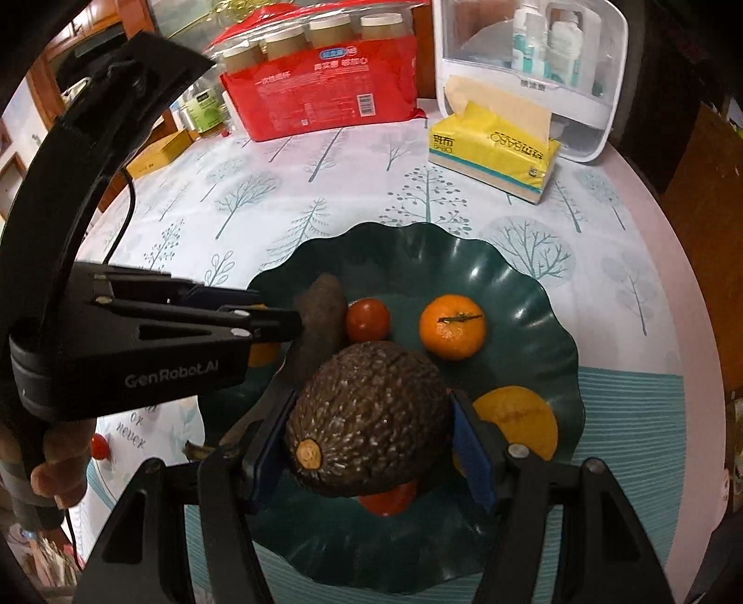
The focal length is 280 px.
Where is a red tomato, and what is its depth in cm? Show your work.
Pixel: (368, 319)
Edge pixels: (345, 322), (390, 317)
Apparent size = sqrt((390 - 345)**2 + (322 - 317)**2) = 45 px
True size ~ 2.7 cm
Depth = focal length * true size / apparent size = 280 * 2.7 / 45 = 16.8 cm
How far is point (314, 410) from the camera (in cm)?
8.7
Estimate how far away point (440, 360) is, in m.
0.170
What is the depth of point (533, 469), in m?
0.064
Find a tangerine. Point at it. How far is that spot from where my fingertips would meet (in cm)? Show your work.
Where the fingertips would meet: at (375, 397), depth ~ 12.9 cm
Tangerine: at (452, 326), depth ~ 14.9 cm
Forward = object depth - fingertip depth = 14.9 - 12.9 = 2.0 cm
Right of the fingertips ~ 4.2 cm
Down from the fingertips ~ -3.2 cm
Straight-line distance = sqrt(forward**2 + right**2 + down**2) = sqrt(2.0**2 + 4.2**2 + (-3.2)**2) = 5.6 cm
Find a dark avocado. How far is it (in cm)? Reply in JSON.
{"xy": [369, 423], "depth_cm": 8.1}
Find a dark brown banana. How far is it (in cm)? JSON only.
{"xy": [318, 321], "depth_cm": 16.1}
